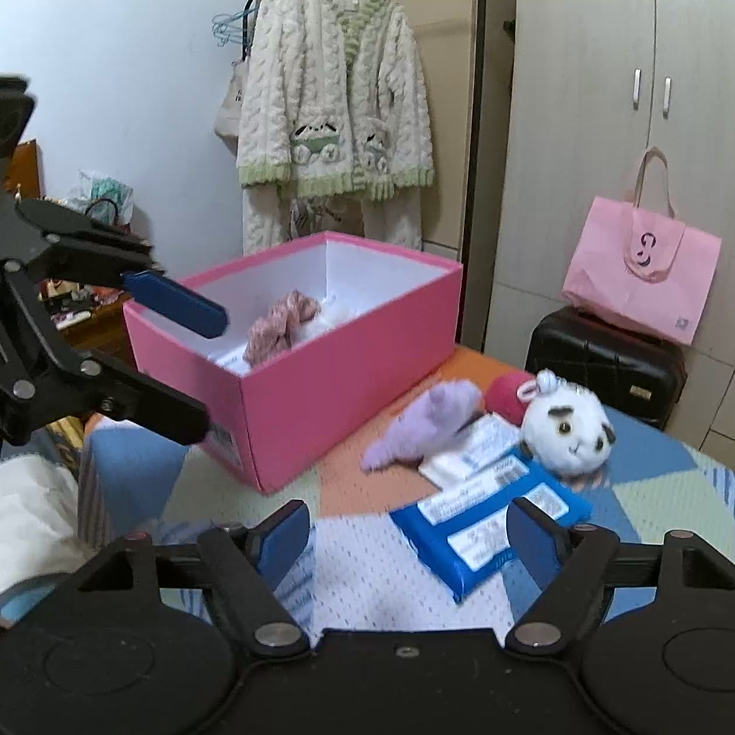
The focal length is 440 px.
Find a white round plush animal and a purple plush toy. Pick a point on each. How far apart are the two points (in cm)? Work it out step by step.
White round plush animal: at (569, 433), depth ≈ 31.9 cm
Purple plush toy: at (422, 427), depth ≈ 31.5 cm
Gap across the image ≈ 11.2 cm
Depth gap = 31.9 - 31.5 = 0.4 cm
Total distance = √(gap across the image² + depth gap²) = √(11.2² + 0.4²) = 11.2 cm
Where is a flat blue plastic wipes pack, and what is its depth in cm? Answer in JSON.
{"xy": [487, 527], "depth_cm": 29.1}
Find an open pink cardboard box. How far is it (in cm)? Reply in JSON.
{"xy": [319, 401], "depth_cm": 32.7}
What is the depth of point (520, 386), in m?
0.383
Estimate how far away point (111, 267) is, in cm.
16.8
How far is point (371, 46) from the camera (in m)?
0.851
